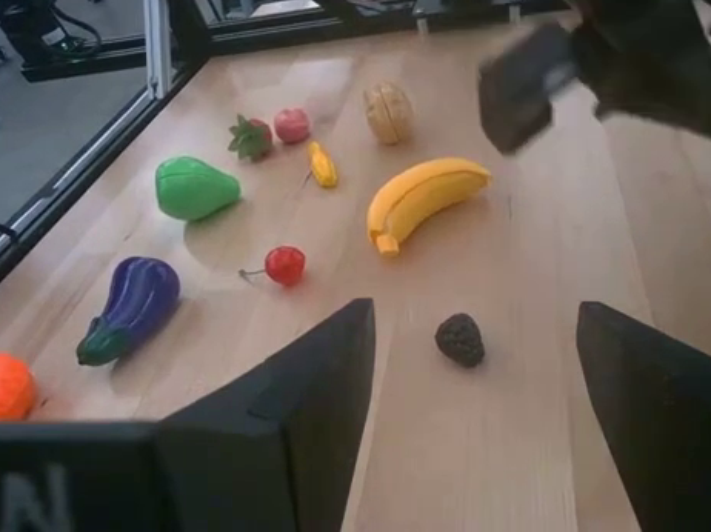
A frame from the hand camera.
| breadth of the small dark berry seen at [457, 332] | 2.1 cm |
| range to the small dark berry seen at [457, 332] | 25.7 cm |
